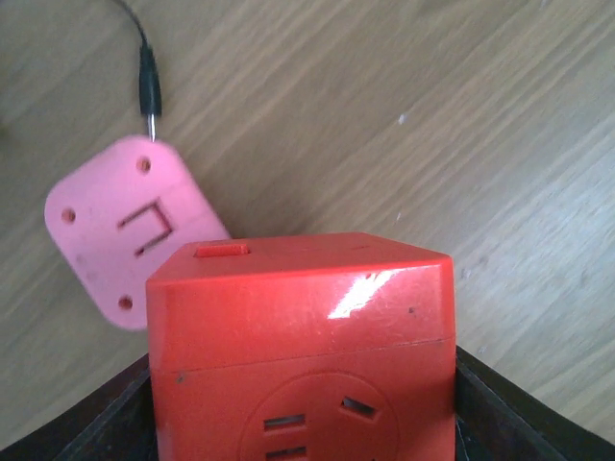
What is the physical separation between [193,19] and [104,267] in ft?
0.34

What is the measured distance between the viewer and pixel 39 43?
0.15 m

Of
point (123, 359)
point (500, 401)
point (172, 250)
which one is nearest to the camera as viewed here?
point (500, 401)

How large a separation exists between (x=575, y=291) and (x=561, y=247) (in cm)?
1.9

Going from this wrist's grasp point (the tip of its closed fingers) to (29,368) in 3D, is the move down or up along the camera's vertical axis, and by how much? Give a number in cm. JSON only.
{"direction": "down", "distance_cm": 2.6}

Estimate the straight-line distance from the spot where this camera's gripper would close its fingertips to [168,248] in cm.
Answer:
7.6

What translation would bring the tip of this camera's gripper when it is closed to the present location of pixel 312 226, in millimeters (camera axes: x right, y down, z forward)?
(2, -38, 59)

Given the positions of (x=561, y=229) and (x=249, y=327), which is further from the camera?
(x=561, y=229)

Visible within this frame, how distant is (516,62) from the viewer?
0.470 feet

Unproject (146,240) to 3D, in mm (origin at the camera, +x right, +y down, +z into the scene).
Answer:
(-60, 2, 142)

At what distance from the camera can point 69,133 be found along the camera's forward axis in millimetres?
156

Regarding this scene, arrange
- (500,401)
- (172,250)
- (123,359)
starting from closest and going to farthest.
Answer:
(500,401), (172,250), (123,359)

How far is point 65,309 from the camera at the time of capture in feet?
0.54

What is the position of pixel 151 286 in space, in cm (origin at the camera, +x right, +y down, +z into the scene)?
(-2.6, 0.9, 6.3)

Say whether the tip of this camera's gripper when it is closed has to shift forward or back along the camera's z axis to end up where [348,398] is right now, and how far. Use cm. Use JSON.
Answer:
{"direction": "back", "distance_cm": 2.7}

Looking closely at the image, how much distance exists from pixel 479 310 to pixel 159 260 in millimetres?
128

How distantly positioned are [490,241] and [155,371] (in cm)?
13.3

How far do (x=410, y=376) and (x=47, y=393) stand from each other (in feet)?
0.57

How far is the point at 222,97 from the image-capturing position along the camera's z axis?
5.95 inches

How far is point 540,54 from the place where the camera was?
14.2 centimetres

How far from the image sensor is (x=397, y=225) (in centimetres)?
15.2

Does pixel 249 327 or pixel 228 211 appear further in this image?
pixel 228 211

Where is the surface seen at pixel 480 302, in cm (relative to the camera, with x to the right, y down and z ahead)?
(7.1, 2.7, 15.3)

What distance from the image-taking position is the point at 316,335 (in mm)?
66

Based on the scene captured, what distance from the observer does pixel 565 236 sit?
0.15m

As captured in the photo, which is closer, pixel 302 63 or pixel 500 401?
pixel 500 401
